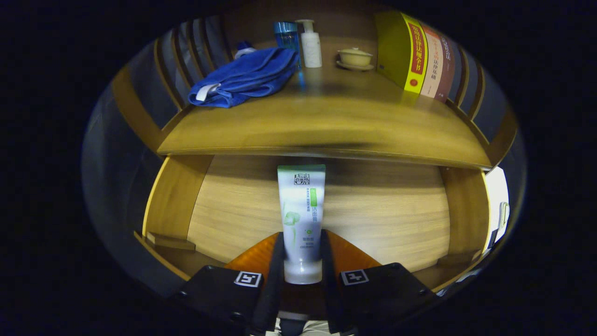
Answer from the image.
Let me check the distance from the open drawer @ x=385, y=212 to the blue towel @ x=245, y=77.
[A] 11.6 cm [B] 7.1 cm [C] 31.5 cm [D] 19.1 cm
C
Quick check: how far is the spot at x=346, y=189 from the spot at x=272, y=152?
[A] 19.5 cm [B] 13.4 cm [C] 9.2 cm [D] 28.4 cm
B
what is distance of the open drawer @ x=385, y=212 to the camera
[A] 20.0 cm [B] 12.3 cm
A
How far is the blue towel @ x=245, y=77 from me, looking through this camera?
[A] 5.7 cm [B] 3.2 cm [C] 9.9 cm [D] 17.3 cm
D
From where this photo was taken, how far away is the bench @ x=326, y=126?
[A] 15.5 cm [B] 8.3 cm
A
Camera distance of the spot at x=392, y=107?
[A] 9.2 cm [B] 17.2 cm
B
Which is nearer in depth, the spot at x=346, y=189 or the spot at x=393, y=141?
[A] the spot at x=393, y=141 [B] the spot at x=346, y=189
A
